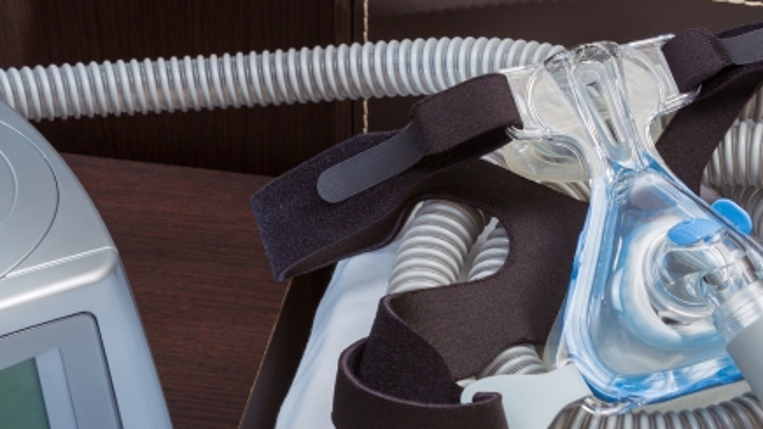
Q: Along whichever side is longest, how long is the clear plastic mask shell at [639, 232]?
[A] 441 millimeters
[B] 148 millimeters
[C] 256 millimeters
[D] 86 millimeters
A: B
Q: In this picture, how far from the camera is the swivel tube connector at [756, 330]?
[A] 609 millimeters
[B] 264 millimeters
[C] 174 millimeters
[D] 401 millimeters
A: A
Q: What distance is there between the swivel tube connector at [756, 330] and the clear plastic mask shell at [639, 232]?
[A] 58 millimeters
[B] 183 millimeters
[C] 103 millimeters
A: C
